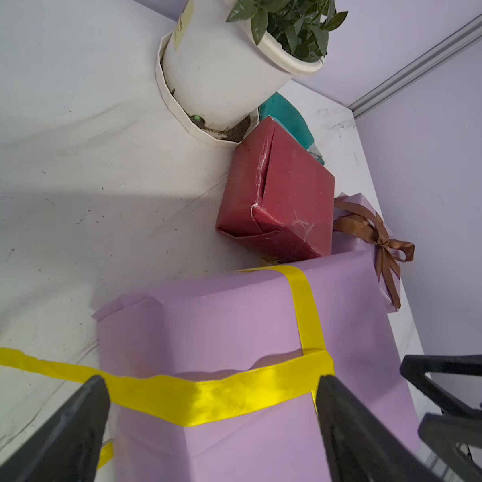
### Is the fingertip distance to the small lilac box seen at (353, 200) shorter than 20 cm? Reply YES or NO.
NO

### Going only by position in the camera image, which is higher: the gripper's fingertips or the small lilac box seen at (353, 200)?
the small lilac box seen at (353, 200)

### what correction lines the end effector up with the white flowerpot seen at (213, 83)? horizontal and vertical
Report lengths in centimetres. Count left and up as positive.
+0.5, +9.6

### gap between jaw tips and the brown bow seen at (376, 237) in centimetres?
39.3

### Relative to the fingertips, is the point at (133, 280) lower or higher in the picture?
higher

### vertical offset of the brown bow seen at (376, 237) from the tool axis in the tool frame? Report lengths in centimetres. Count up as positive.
-9.4

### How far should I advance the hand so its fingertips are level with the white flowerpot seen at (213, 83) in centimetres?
28.5

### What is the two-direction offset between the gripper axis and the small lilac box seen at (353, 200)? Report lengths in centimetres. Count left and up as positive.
-21.4, -5.5

